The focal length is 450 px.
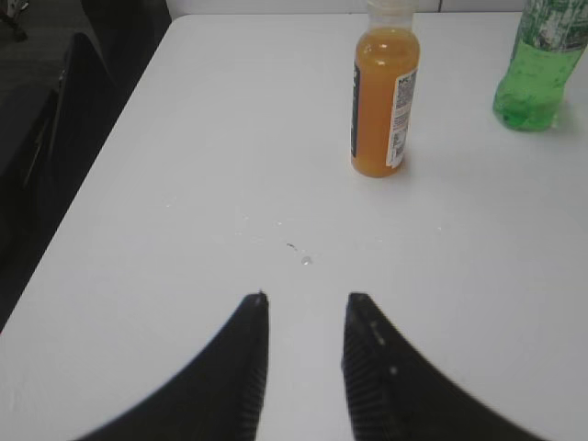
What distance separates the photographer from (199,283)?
39.2 centimetres

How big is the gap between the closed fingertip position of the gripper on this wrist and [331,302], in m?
0.256

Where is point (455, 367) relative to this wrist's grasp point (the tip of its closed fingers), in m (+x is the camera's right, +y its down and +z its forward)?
(0.114, 0.085, 0.212)

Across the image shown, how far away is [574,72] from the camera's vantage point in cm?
52.9

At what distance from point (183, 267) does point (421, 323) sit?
0.682 ft

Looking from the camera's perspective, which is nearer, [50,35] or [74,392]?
[74,392]

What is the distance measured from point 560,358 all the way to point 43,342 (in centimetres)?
39.9

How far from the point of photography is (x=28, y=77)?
5.664 ft

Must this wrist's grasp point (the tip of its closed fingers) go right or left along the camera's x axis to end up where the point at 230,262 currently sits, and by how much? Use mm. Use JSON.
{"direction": "left", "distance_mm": 62}

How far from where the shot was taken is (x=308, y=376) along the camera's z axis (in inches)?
13.23

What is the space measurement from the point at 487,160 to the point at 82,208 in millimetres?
409

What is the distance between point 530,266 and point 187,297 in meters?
0.288

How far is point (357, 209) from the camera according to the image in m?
0.428

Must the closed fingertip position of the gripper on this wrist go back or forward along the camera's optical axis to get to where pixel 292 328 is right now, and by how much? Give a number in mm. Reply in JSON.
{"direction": "forward", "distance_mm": 240}

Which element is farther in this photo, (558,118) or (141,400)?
(558,118)

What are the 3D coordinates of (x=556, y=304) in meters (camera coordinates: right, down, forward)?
(0.203, 0.076, 0.356)

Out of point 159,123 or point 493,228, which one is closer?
point 493,228

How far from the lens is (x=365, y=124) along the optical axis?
1.312ft

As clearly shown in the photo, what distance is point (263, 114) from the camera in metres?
0.525

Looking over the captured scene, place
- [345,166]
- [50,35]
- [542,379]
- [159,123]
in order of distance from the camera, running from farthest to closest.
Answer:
[50,35] > [159,123] > [345,166] > [542,379]

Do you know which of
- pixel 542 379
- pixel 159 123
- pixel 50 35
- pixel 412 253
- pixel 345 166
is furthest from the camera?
pixel 50 35

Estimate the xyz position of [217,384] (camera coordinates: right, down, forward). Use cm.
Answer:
(-1.3, 3.0, 7.6)

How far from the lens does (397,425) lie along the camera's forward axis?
0.066 metres

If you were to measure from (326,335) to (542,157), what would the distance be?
0.930 ft

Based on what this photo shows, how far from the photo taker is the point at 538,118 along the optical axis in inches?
18.04

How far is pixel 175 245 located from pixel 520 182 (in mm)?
331

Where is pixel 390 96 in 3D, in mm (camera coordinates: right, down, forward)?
(76, -89, 366)
